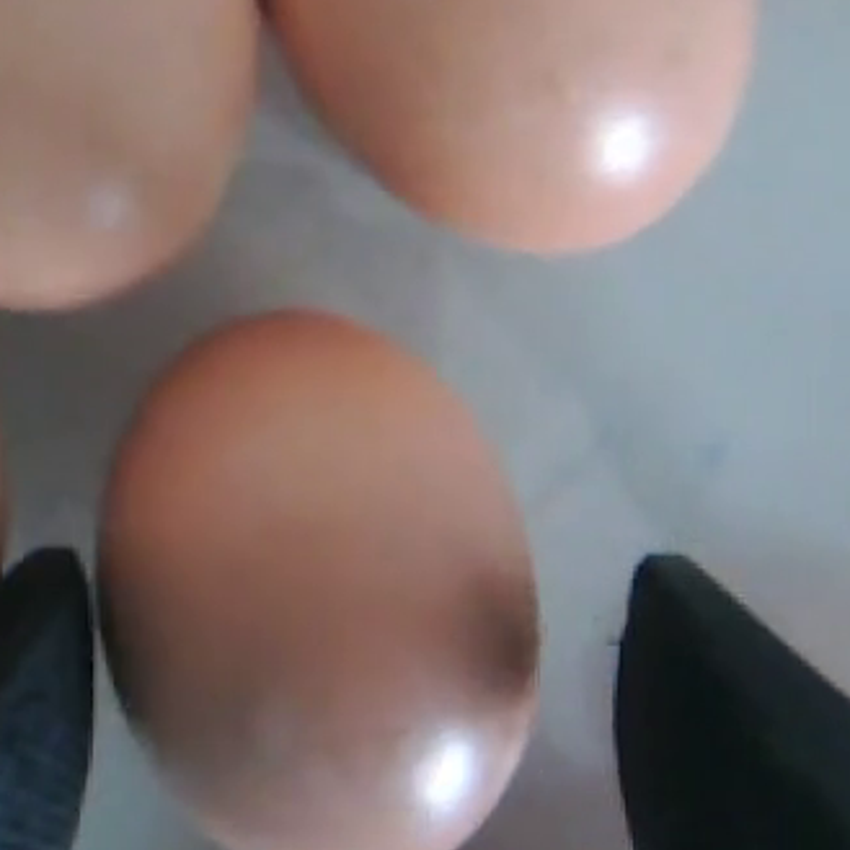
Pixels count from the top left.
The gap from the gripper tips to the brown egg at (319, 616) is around 0.7 in.
